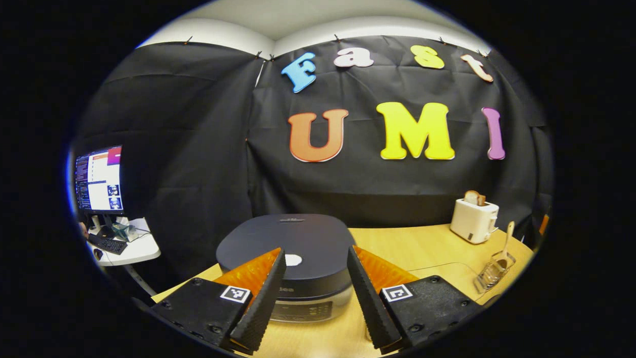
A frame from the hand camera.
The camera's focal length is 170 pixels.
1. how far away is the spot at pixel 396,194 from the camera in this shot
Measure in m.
I'd estimate 0.632 meters.
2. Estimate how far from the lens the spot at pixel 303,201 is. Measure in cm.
79.2 centimeters.
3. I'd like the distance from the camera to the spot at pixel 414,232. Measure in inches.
Roughly 22.4 inches from the viewpoint.
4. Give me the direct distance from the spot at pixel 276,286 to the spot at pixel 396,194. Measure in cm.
About 65.3 centimeters.
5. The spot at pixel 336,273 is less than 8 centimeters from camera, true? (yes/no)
No.
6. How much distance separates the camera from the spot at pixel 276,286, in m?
About 0.094 meters.
